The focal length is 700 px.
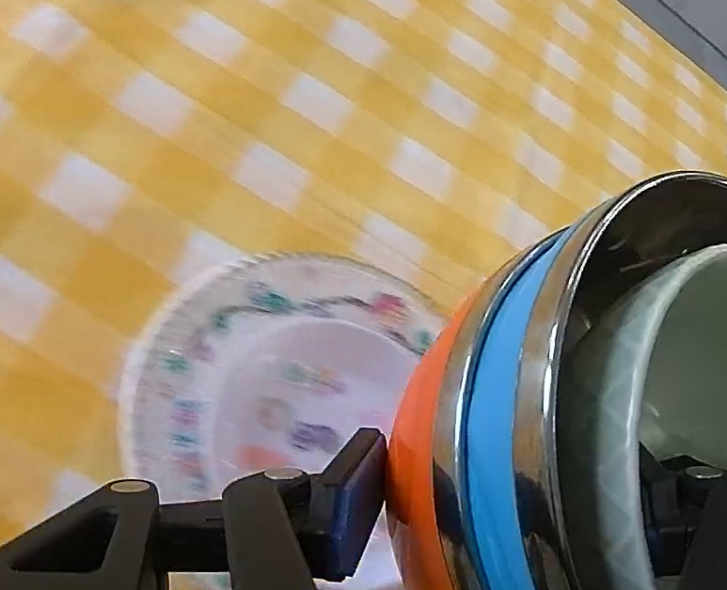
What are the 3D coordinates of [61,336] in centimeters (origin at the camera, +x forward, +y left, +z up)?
(23.4, 10.9, -1.5)

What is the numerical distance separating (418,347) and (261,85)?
0.147 meters

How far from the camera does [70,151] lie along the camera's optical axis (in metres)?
0.265

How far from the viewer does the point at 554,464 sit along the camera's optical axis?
3.80 inches

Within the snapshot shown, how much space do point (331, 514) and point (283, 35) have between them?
294 mm

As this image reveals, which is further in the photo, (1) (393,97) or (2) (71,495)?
(1) (393,97)

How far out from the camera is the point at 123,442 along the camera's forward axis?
21.6cm

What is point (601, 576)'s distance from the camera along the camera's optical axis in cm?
9.5

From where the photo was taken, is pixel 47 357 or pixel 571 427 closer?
pixel 571 427

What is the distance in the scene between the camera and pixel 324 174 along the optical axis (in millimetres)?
318

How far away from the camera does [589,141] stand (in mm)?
423

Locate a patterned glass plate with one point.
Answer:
[187,347]

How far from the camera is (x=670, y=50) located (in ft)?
1.799

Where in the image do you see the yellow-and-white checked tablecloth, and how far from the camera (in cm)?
[121, 27], 30.1 cm

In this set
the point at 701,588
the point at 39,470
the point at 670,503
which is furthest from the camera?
the point at 39,470

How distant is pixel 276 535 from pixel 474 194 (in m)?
0.288

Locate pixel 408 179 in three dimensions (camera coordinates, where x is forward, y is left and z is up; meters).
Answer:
(0.339, -0.021, 0.056)

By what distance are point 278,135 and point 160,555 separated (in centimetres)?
24.9

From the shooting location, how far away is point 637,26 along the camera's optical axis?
21.18 inches
